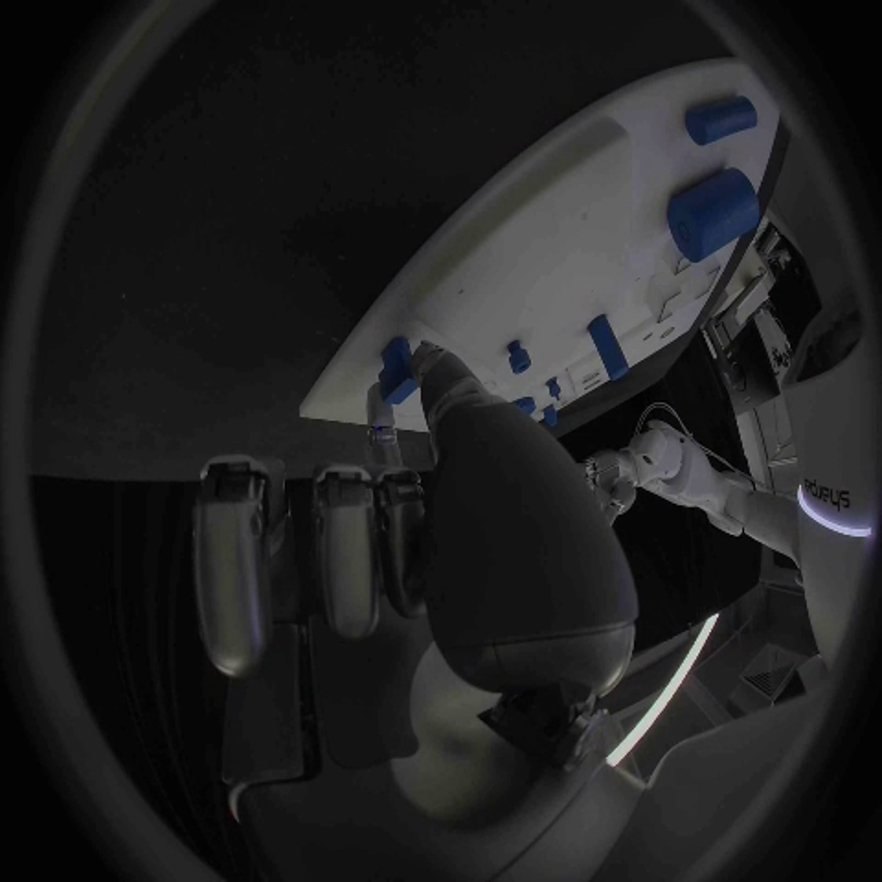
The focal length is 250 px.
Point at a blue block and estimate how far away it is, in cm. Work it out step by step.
Pixel: (614, 359)
Edges: (595, 319), (620, 375)
Size in pixels = √((620 - 595)² + (375 - 319)²) = 61 px
True size ≈ 3.7 cm
Distance from the camera = focal length · true size / size in pixels = 250 · 3.7 / 61 = 15.2 cm
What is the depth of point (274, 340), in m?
0.111
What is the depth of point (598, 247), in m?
0.093
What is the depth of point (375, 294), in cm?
11.4
